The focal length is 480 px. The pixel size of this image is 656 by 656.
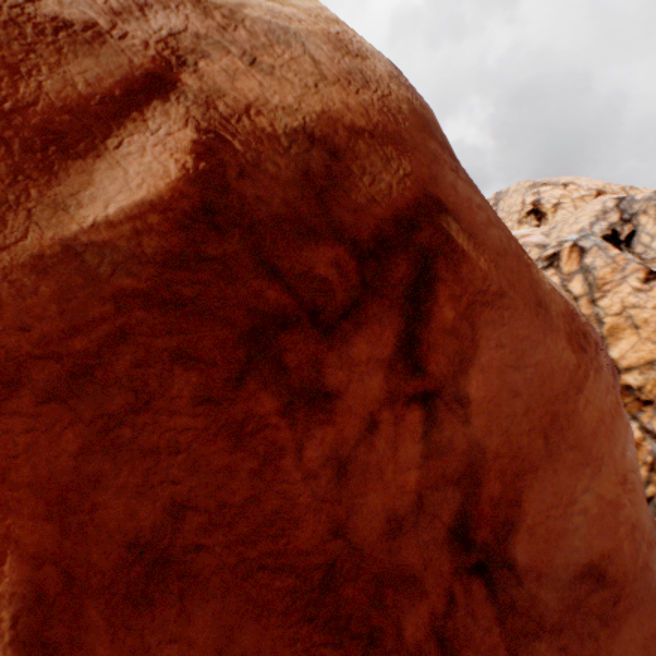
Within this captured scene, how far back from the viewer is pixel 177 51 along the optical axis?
3.38 meters

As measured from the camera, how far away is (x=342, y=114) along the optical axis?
362 centimetres

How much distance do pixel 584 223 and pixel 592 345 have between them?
23.1 metres

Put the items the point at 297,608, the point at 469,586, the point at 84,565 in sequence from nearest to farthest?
the point at 84,565 → the point at 297,608 → the point at 469,586

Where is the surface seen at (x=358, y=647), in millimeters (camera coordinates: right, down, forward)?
(213, 2161, 3332)

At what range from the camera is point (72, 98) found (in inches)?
121

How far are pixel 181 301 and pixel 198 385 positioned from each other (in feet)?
1.78

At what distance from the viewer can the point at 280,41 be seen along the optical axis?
145 inches

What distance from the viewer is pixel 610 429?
187 inches

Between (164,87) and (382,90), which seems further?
(382,90)

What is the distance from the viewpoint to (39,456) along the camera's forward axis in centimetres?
284

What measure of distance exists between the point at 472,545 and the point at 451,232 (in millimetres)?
2563

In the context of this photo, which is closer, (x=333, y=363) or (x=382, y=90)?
(x=333, y=363)

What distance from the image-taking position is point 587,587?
4.45 meters

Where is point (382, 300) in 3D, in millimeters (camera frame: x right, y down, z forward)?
(412, -215, 3559)

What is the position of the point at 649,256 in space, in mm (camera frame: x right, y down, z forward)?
(15735, -3530, 23013)

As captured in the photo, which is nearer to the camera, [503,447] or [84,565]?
[84,565]

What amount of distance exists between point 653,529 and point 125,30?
771 cm

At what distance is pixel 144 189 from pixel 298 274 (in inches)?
44.4

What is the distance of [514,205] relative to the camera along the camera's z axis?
69835 millimetres

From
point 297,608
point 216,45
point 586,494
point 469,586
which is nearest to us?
point 297,608

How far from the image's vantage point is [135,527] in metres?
3.03

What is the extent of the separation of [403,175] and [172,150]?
5.65ft
